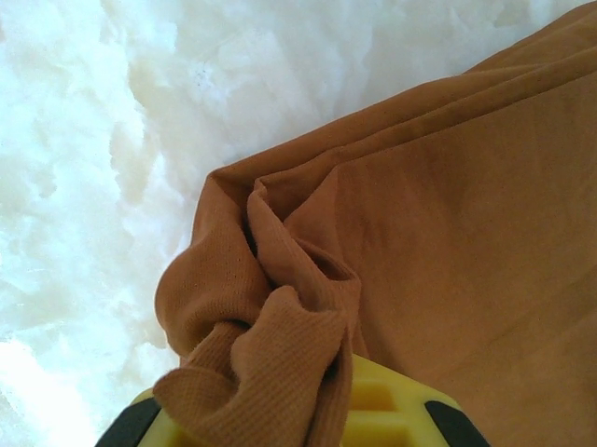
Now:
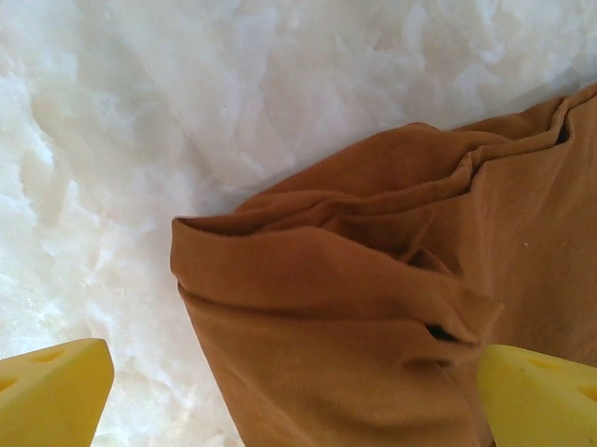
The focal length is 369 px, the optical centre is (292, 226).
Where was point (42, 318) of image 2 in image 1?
[114, 305]
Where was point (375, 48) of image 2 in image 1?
[497, 23]
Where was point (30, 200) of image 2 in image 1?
[116, 173]
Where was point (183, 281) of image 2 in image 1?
moved
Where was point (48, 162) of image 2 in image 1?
[139, 133]
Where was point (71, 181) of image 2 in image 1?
[159, 154]
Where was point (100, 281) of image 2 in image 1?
hidden
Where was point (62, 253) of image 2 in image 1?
[142, 234]
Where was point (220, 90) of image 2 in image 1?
[321, 65]
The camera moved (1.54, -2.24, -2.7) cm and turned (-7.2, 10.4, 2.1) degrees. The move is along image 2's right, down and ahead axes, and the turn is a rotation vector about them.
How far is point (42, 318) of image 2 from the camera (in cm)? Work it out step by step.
In image 1: (114, 305)
Lens distortion: small
Without the rotation = (114, 305) rotated by (7.2, -10.4, -2.1) degrees = (30, 272)
Shift in y = 272 - 318 = -46 px
Pixels from centre = 272 - 226 = 46 px
Depth = (focal length * move down - pixels from centre * move ahead) / shift = (369 * (-2.24) - 46 * (-2.7)) / (-46) = (-826.56 - (-124.2)) / (-46) = -702.36 / (-46) = 15.3 cm
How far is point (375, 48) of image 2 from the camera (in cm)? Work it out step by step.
In image 1: (497, 23)
Lens distortion: small
Without the rotation = (497, 23) rotated by (7.2, -10.4, -2.1) degrees = (421, -29)
Shift in y = -29 - 48 = -77 px
Pixels from centre = -29 - 226 = -255 px
Depth = (focal length * move down - pixels from centre * move ahead) / shift = (369 * (-2.24) - (-255) * (-2.7)) / (-77) = (-826.56 - 688.5) / (-77) = -1515.06 / (-77) = 19.7 cm
